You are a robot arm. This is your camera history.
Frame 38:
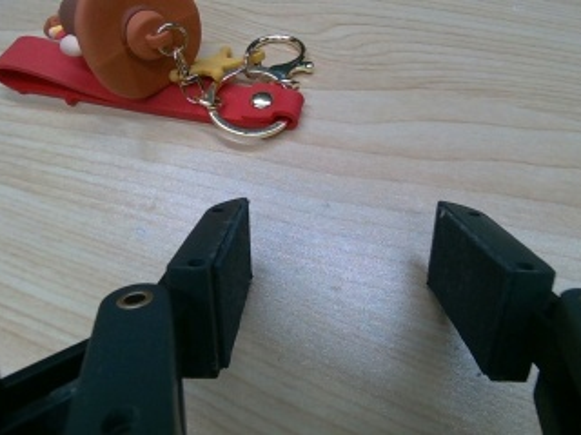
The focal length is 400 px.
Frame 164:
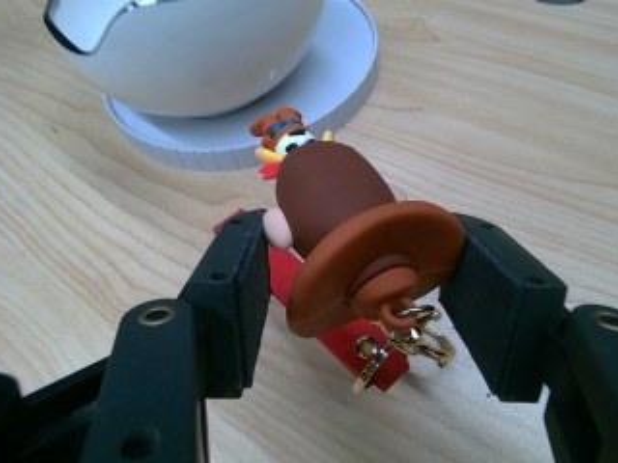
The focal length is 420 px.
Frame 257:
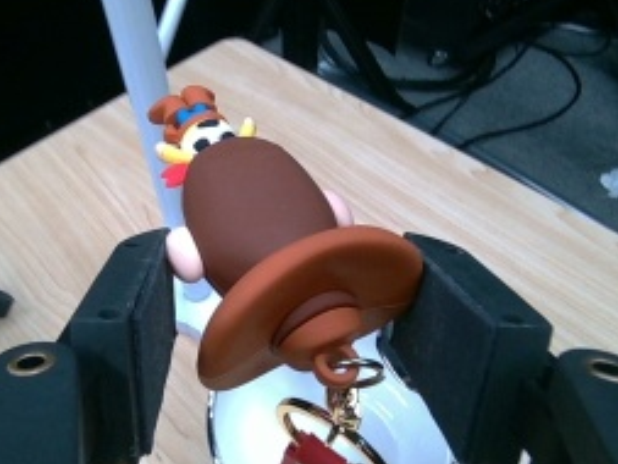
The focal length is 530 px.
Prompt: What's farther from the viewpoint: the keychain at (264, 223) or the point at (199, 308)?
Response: the point at (199, 308)

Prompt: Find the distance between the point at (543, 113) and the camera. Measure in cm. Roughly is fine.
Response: about 151 cm

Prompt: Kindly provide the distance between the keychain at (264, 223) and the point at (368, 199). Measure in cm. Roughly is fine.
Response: about 36 cm

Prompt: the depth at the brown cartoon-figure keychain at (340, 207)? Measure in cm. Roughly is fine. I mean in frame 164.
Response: about 10 cm

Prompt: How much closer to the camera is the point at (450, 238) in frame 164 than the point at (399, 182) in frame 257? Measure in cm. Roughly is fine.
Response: 37 cm

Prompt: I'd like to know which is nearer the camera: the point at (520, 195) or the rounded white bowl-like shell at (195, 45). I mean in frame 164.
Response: the rounded white bowl-like shell at (195, 45)

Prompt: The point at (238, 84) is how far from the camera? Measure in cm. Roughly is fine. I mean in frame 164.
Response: about 19 cm

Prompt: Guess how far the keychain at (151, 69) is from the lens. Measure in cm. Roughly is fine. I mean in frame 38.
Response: about 13 cm

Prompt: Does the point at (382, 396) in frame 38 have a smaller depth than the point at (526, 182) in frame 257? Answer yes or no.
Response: yes

